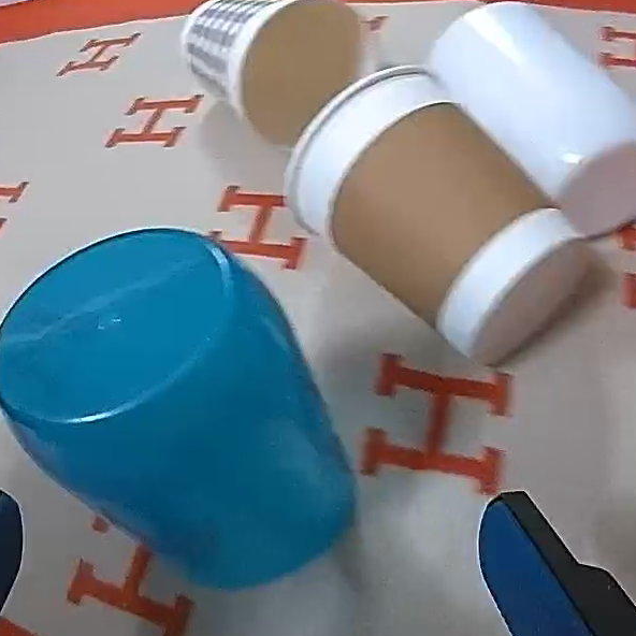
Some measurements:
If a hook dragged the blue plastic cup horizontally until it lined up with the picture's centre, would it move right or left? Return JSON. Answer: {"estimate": "right"}
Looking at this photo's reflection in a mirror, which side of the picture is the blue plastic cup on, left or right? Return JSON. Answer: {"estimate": "right"}
